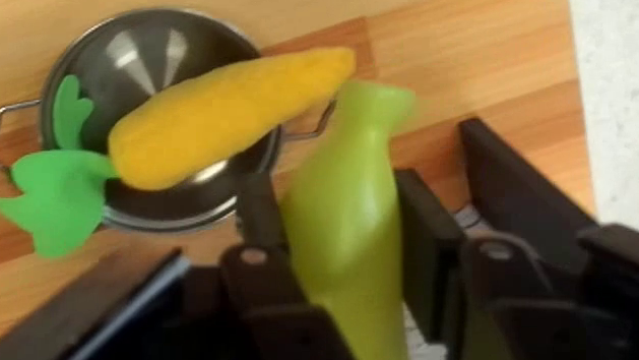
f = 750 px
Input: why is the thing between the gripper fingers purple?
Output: it's not purple, it's yellow-green
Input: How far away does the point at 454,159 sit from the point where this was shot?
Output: The camera is 36.4 cm from the point at 454,159.
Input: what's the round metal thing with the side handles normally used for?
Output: It's normally used for holding or cooking food.
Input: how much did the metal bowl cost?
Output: can't tell from the photo
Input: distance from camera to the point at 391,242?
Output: The camera is 16.0 cm from the point at 391,242.
